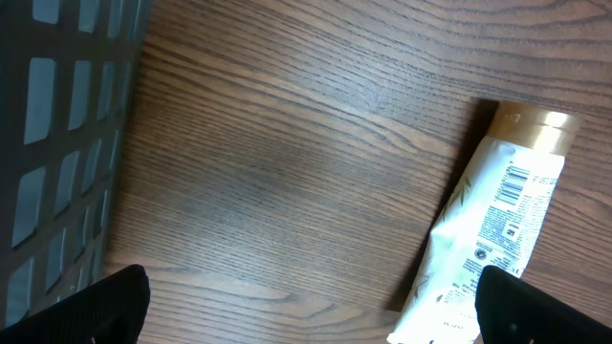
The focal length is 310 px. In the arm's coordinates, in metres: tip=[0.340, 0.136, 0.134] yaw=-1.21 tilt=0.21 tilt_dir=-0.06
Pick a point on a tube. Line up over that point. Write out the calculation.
Tube: pixel (485, 230)
Where the gripper would land: (290, 167)
Gap right in the picture ≈ 0.148 m
Gap up in the picture ≈ -0.046 m
Picture right, in the arm's axes = (cos(yaw), sin(yaw)) = (cos(-1.21), sin(-1.21)) = (0.353, -0.936)
Picture up, in the arm's axes = (-sin(yaw), cos(yaw)) = (0.936, 0.353)
Move = gap right · picture right + gap up · picture up = 0.148 · (0.353, -0.936) + (-0.046) · (0.936, 0.353) = (0.009, -0.155) m
Target = tip + move = (0.340, 0.136) + (0.009, -0.155) = (0.349, -0.019) m
Length of the move = √(0.009² + (-0.155)²) = 0.155 m
Already lined up (within 0.02 m)? 0.155 ≥ 0.02, so no
